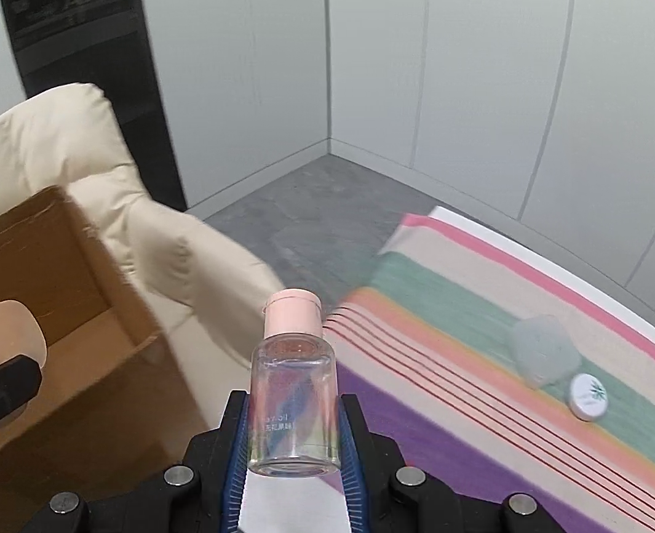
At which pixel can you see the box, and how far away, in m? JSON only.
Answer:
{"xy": [90, 313], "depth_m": 0.467}

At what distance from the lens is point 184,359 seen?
1.466ft

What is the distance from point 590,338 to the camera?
16.59 inches

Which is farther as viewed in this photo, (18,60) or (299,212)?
(299,212)

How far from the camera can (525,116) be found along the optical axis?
1.02m

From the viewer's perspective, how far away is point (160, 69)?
921mm

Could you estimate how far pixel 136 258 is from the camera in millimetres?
519

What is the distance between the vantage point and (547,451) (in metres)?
0.32

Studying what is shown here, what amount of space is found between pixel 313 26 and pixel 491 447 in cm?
147.3

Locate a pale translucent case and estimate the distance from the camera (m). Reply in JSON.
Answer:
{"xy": [545, 350], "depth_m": 0.378}

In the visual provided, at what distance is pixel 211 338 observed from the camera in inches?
18.45

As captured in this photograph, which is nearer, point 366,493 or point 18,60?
point 366,493

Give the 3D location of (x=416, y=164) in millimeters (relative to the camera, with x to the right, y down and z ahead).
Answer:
(353, -407, 1440)

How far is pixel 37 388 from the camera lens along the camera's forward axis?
0.380 feet

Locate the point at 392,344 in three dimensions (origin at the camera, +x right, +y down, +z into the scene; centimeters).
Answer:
(7.4, 8.5, 41.3)

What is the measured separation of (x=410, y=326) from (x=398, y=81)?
1.15 meters

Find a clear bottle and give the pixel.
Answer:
[293,405]

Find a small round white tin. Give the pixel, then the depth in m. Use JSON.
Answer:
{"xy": [590, 396], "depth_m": 0.342}

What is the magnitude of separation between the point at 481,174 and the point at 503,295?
3.042ft

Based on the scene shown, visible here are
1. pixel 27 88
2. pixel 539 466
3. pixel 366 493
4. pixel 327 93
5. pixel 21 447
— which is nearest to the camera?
pixel 366 493

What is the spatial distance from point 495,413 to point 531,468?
7.2 centimetres
